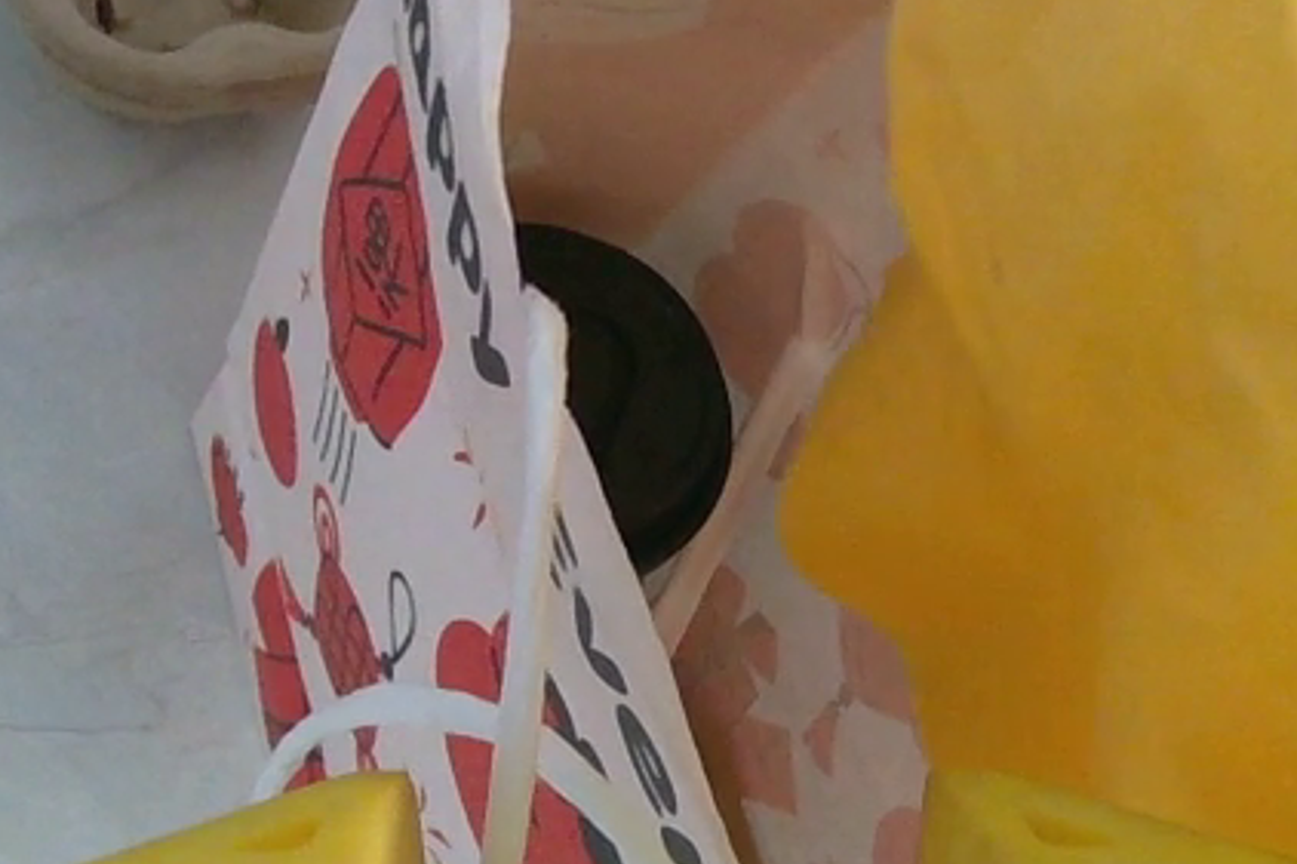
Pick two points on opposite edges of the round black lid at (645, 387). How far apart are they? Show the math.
Real size ≈ 7.5 cm
Edge pixels: (584, 233), (701, 528)
Size in pixels = √((701 - 584)² + (528 - 233)²) = 317 px
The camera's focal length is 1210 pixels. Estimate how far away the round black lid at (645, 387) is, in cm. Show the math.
Distance from the camera = focal length · real size / size in pixels = 1210 · 7.5 / 317 = 28.6 cm
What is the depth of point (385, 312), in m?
0.189
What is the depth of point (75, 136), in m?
0.363
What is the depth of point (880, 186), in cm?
25.8
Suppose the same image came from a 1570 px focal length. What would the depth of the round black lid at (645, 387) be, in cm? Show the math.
Distance from the camera = focal length · real size / size in pixels = 1570 · 7.5 / 317 = 37.1 cm
